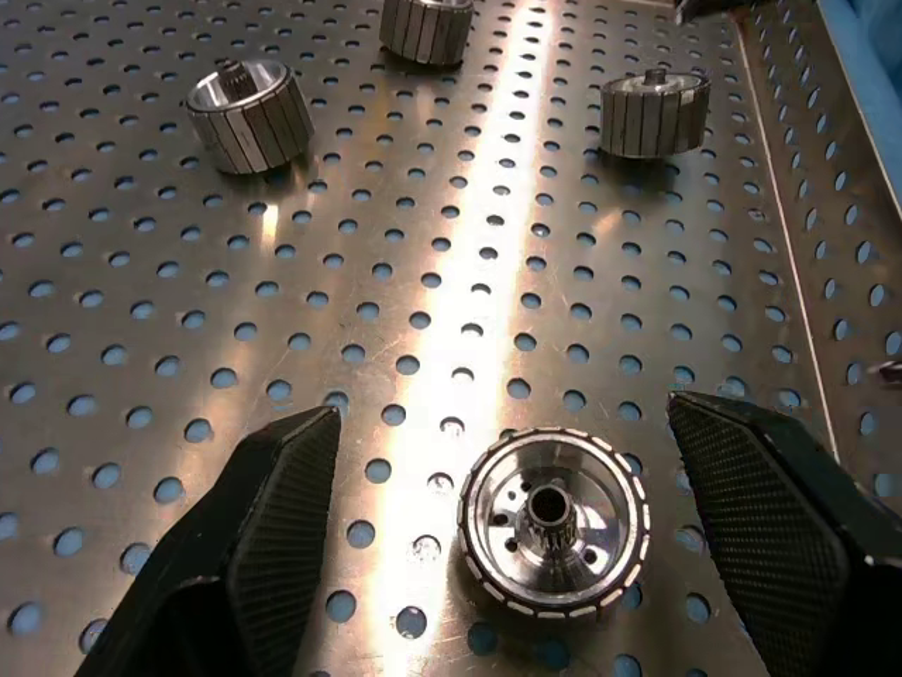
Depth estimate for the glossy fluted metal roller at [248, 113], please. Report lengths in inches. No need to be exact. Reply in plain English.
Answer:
From the viewpoint of this photo, the glossy fluted metal roller at [248, 113] is 7 in away.
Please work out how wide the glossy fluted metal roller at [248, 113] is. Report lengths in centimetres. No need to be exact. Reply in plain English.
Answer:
A gripper closing on the glossy fluted metal roller at [248, 113] needs an opening of about 3 cm.
